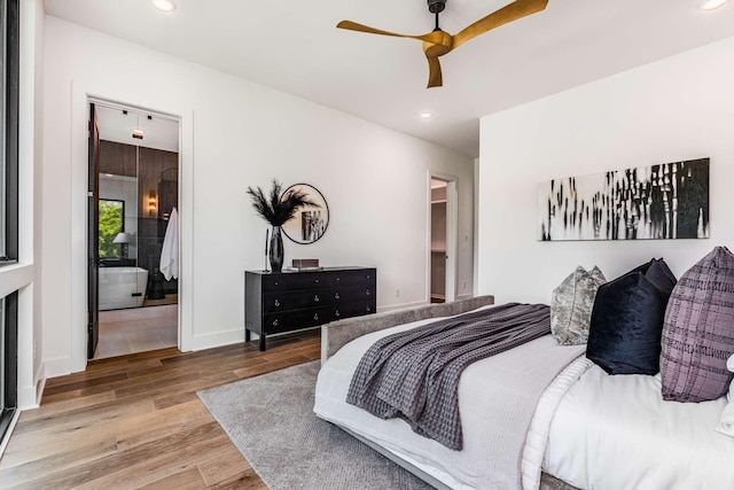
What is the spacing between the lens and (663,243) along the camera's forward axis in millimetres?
3010

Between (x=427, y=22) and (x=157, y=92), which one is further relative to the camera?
(x=157, y=92)

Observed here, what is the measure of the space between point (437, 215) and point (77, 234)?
621 cm

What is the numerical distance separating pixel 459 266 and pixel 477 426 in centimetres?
506

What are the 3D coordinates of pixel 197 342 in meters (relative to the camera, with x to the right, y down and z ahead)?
(-1.63, 0.94, 3.37)

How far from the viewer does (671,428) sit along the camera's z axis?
3.53 feet

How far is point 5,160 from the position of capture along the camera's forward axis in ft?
6.77

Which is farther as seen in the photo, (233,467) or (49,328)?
(49,328)

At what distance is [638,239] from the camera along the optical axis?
10.2 ft

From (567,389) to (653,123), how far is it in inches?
117

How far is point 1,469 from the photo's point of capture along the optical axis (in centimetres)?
160

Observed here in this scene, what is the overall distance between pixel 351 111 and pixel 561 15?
2.54m

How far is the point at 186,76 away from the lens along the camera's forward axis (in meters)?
3.30

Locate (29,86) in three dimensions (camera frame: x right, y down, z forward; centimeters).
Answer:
(-207, -97, 215)

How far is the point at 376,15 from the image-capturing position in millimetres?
2562

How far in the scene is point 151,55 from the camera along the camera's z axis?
3.12 meters

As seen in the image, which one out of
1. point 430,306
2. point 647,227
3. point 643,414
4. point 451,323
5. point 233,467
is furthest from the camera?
point 647,227

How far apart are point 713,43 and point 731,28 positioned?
0.61 ft

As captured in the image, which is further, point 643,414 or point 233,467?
point 233,467

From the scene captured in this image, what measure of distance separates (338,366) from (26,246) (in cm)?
207

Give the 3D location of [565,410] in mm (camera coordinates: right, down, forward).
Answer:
(706, 586, 1243)

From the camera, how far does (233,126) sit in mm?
3588

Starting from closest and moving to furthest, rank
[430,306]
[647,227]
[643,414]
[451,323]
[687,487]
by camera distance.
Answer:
[687,487]
[643,414]
[451,323]
[430,306]
[647,227]
